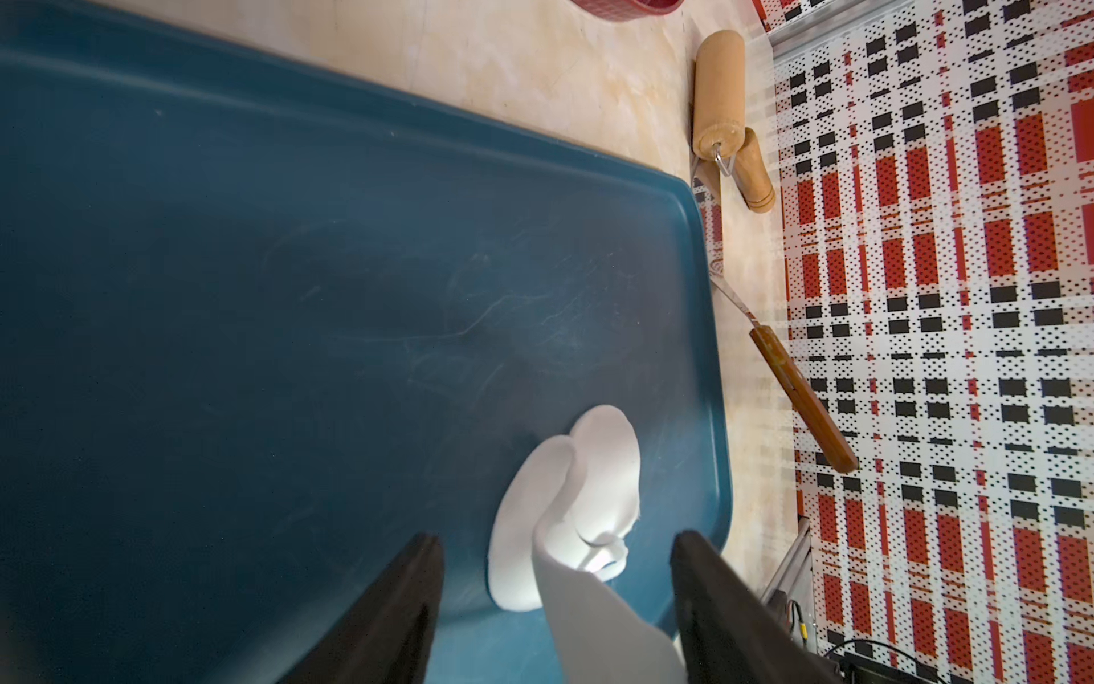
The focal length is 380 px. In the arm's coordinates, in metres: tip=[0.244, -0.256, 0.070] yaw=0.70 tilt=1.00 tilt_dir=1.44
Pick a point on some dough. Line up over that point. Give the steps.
Dough: at (597, 473)
Going straight down, the gripper lands at: (437, 513)
Gap right in the image ≈ 0.085 m
Gap up in the image ≈ 0.000 m
Image right, in the arm's axes = (cos(yaw), sin(yaw)) = (cos(0.70), sin(0.70)) = (0.765, 0.644)
Image up, in the arm's axes = (-sin(yaw), cos(yaw)) = (-0.644, 0.765)
Move = gap right * image right + gap up * image up = 0.085 * (0.765, 0.644) + 0.000 * (-0.644, 0.765) = (0.065, 0.055) m
New position = tip + move = (0.244, -0.256) + (0.065, 0.055) = (0.309, -0.201) m
Distance to move = sqrt(0.065^2 + 0.055^2) = 0.085 m
Lined up before moving (within 0.02 m)? 0.085 >= 0.02, so no
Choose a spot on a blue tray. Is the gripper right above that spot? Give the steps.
Blue tray: at (297, 267)
Going straight down, the gripper lands at: (437, 513)
Gap right in the image ≈ -0.047 m
Gap up in the image ≈ 0.068 m
Image right, in the arm's axes = (cos(yaw), sin(yaw)) = (cos(0.70), sin(0.70)) = (0.765, 0.644)
Image up, in the arm's axes = (-sin(yaw), cos(yaw)) = (-0.644, 0.765)
Move = gap right * image right + gap up * image up = -0.047 * (0.765, 0.644) + 0.068 * (-0.644, 0.765) = (-0.080, 0.022) m
New position = tip + move = (0.244, -0.256) + (-0.080, 0.022) = (0.164, -0.234) m
Distance to move = sqrt((-0.080)^2 + 0.022^2) = 0.083 m
Lined up (within 0.02 m)? 0.083 >= 0.02, so no
